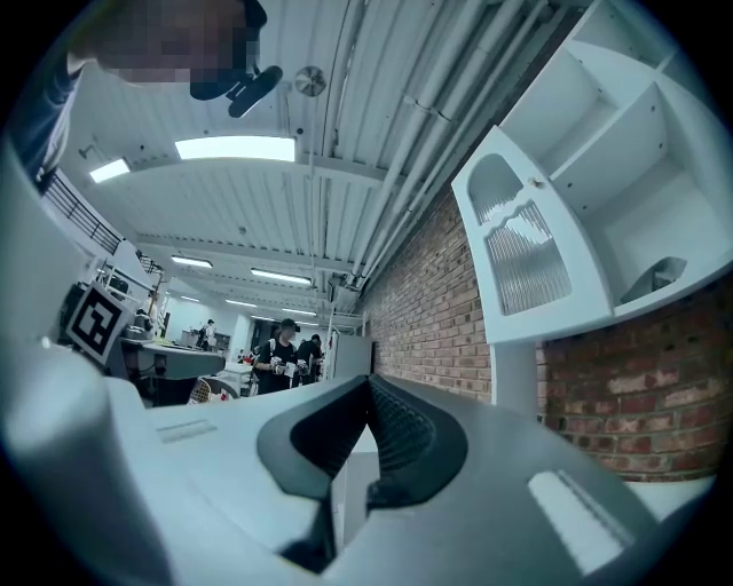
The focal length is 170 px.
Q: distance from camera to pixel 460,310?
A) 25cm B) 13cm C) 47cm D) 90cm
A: D)
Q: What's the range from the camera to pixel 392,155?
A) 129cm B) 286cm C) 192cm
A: A)
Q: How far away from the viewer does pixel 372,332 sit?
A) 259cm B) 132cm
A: A)
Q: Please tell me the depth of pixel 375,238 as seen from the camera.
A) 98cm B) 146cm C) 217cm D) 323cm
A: C)
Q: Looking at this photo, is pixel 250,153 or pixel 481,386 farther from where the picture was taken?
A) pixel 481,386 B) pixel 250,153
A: B)
